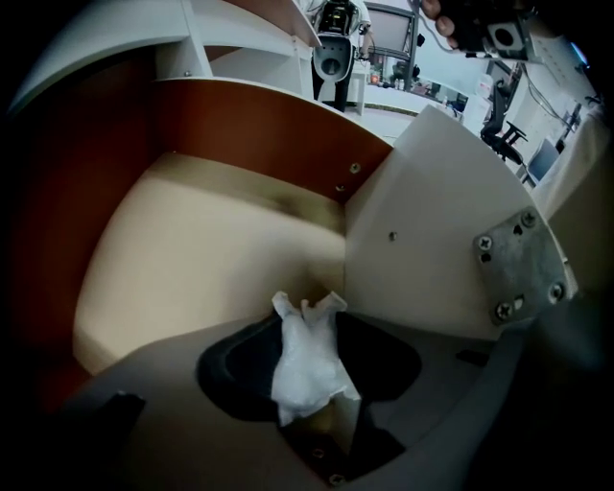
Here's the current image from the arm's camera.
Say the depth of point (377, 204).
Depth: 0.129 metres.
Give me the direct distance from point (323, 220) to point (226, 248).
Around 0.110 metres.
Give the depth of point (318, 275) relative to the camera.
That's 0.143 metres.
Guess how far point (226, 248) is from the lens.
About 0.122 metres.
